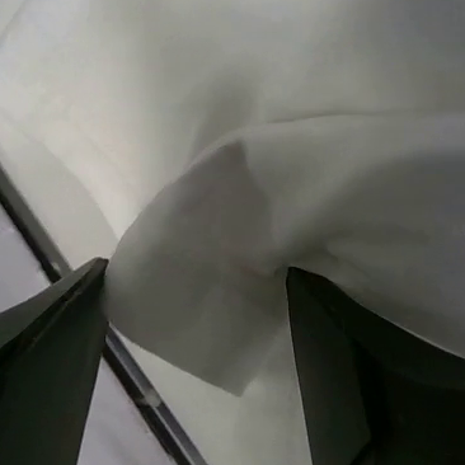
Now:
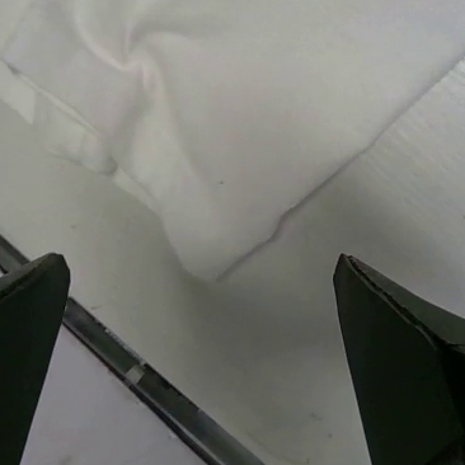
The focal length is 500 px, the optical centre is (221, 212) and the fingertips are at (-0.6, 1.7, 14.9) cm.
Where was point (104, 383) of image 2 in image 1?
[123, 402]
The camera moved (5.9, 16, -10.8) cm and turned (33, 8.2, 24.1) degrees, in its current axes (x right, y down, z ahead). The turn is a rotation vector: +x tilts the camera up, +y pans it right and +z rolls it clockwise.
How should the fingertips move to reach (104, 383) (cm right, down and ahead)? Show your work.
Match in image 1: (123, 402)
Lens distortion: small
Without the rotation = (123, 402) rotated by (-33, -8.2, -24.1) degrees = (195, 978)
Parallax in y = 978 - 383 = 595 px
Pixels from centre = 978 - 212 = 766 px
Depth = (focal length * move down - pixels from centre * move ahead) / parallax = (500 * 16 - 766 * (-10.8)) / 595 = (8000 - (-8272.8)) / 595 = 16272.8 / 595 = 27.3 cm
Right of the camera = (x - centre x) * depth / focal length = (104 - 221) * 27.3 / 500 = -6.4 cm
Down from the camera = (y - centre y) * depth / focal length = (383 - 212) * 27.3 / 500 = 9.3 cm
From the fingertips = (right, down, depth) - fingertips = (-6.4, 9.3, 27.3) - (-0.6, 1.7, 14.9) = (-5.8, 7.6, 12.4) cm
If I closed now, would that point be between the fingertips? no
